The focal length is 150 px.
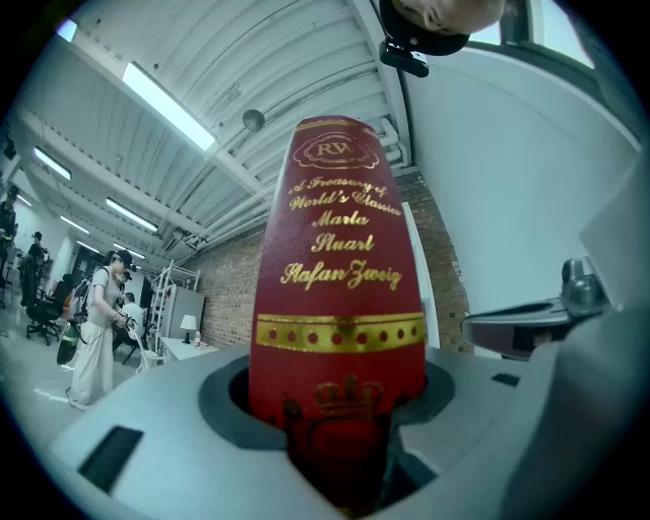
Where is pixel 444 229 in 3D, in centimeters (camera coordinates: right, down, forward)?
(94.8, -24.7, 103.7)

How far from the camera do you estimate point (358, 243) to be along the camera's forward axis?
0.06m

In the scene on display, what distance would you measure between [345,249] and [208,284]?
3.21 meters

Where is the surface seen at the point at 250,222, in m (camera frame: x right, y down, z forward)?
(-1.109, -0.544, 2.089)

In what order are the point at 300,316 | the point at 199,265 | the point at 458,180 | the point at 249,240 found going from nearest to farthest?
the point at 300,316 < the point at 458,180 < the point at 249,240 < the point at 199,265

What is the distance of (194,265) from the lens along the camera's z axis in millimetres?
3121

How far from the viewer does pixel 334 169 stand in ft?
0.24

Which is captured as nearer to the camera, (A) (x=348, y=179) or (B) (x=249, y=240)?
(A) (x=348, y=179)

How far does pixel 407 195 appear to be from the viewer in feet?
4.22

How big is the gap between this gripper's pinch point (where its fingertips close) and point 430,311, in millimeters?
862

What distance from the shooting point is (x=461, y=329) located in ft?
2.54

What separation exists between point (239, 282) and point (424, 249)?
2.19 metres

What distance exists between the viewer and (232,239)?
2.52m

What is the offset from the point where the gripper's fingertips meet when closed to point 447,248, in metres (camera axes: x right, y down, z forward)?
(0.913, -0.141, 0.873)

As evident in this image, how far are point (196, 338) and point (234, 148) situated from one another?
7.297 feet

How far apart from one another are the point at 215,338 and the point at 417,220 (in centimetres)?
289.0

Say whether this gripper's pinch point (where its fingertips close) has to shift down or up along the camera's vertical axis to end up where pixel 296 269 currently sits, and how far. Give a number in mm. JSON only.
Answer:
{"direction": "up", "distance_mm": 49}

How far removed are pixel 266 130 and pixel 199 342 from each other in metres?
2.43

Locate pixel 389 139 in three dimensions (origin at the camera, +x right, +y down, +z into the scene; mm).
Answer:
(536, -1014, 1040)

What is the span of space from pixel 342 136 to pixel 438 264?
122.4 cm

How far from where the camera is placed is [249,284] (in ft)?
6.03

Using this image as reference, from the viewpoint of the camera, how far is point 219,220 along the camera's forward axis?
2.04m

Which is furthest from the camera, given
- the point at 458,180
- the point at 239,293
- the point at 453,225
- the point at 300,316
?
the point at 239,293

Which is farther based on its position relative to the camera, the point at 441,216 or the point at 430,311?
the point at 441,216

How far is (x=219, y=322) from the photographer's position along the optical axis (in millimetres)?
1882

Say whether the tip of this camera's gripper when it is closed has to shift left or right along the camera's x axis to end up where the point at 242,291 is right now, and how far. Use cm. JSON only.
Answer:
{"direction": "left", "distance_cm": 111.3}

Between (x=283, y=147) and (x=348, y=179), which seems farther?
(x=283, y=147)
